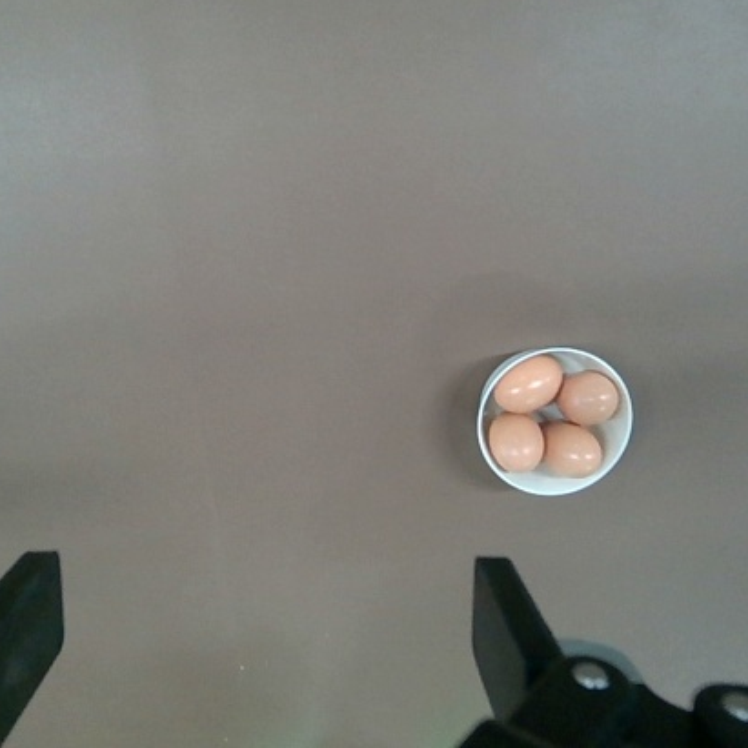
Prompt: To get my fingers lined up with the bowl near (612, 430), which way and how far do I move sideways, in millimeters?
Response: Close to 239 mm right.

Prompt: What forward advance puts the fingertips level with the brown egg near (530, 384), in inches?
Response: 14.5 in.

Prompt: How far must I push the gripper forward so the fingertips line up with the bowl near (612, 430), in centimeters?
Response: 36.5 cm along the approach axis.

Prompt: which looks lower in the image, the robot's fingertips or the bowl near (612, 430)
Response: The robot's fingertips are lower in the image.

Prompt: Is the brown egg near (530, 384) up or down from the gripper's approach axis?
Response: Shift down.

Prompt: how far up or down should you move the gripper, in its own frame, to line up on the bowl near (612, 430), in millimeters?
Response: It's 72 mm down in the gripper's frame.

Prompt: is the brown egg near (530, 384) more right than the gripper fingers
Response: Yes.

